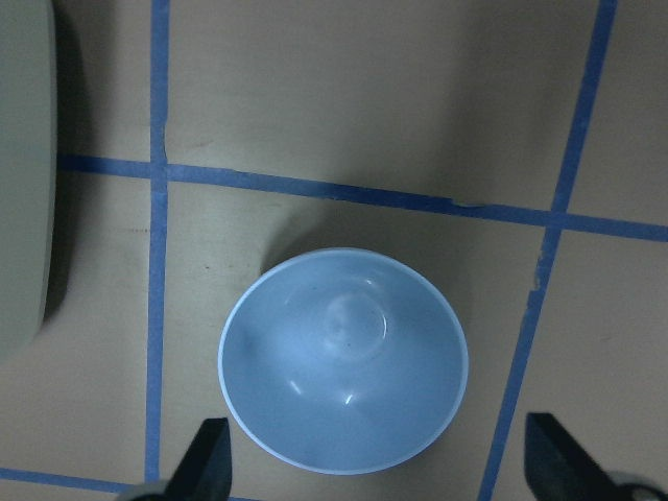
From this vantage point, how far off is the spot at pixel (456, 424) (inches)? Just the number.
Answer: 13.3
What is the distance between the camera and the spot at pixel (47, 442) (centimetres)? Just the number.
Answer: 34.4
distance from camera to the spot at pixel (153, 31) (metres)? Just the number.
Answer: 0.267
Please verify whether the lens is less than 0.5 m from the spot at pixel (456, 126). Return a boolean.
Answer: True
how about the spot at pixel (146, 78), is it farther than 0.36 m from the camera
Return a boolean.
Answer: False
